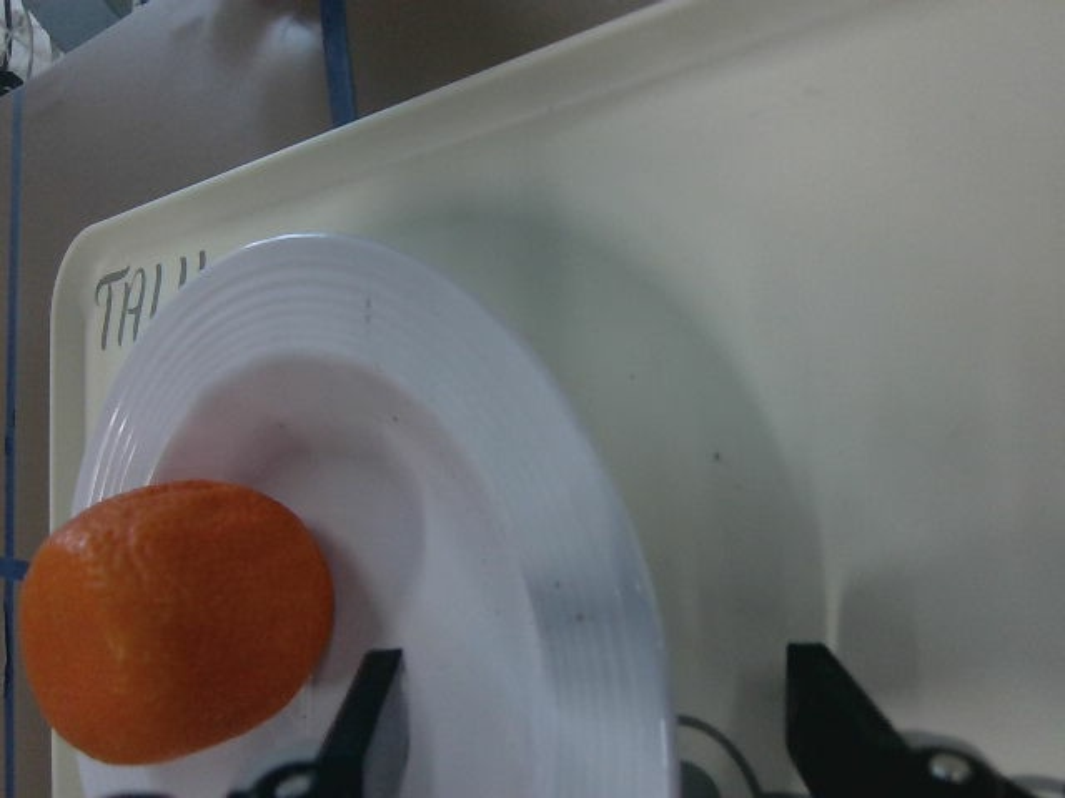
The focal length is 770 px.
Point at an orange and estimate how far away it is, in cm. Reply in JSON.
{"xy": [175, 607], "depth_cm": 18.3}
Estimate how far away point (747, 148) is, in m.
0.165
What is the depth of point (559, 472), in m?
0.155
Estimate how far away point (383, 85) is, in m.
0.231
